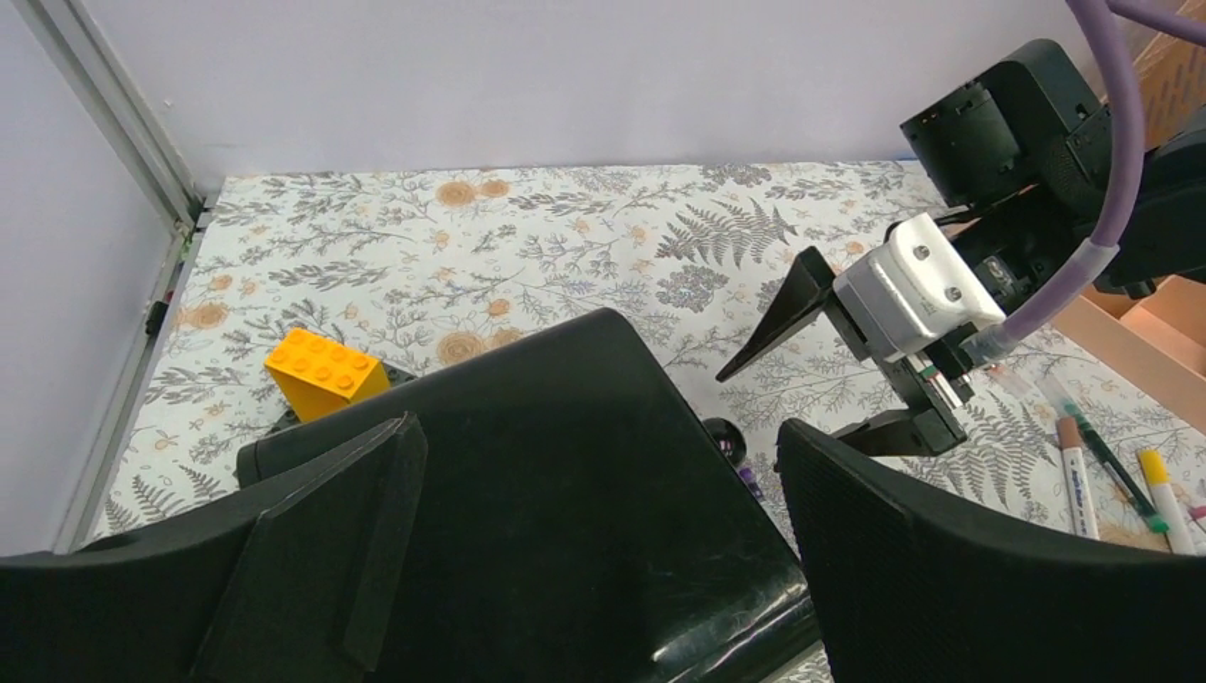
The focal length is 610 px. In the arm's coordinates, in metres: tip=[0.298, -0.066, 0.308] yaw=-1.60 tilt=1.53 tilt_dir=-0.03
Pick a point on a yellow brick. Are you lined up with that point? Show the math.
Yellow brick: at (324, 373)
Where the gripper would land if it went straight down: (580, 574)
Error right in the image ~ -0.159 m
Error up in the image ~ 0.138 m
Image right, in the arm's axes = (cos(yaw), sin(yaw)) = (cos(-1.60), sin(-1.60)) = (-0.029, -1.000)
Image up, in the arm's axes = (-sin(yaw), cos(yaw)) = (1.000, -0.029)
Move = error right * image right + error up * image up = -0.159 * (-0.029, -1.000) + 0.138 * (1.000, -0.029) = (0.143, 0.155) m
Target = tip + move = (0.298, -0.066) + (0.143, 0.155) = (0.441, 0.089) m
Distance to move = sqrt(0.143**2 + 0.155**2) = 0.211 m
Lined up (within 0.02 m)? 0.211 >= 0.02, so no
